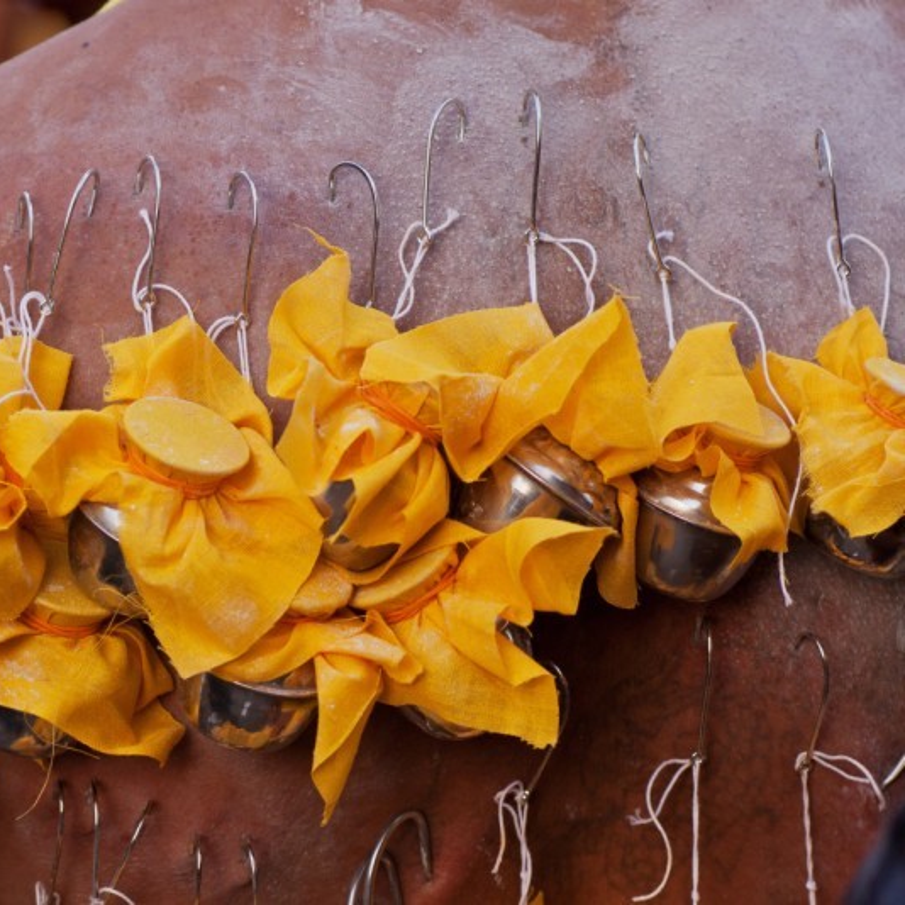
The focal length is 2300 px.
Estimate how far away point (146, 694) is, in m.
0.62
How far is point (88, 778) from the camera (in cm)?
63.3
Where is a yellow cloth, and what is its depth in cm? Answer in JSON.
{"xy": [168, 526], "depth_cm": 57.8}
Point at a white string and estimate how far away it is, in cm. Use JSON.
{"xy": [766, 383], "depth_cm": 59.4}
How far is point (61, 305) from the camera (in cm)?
62.6
